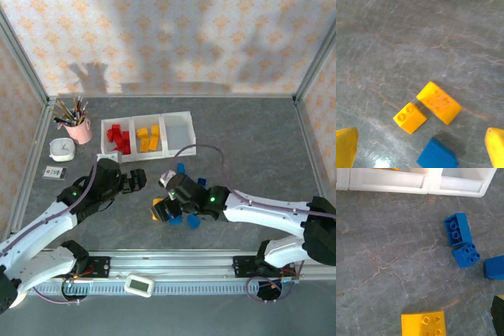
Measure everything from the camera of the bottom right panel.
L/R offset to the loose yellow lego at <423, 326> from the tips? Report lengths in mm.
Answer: Right: 31 millimeters
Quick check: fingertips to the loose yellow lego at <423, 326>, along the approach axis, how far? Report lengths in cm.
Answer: Around 9 centimeters
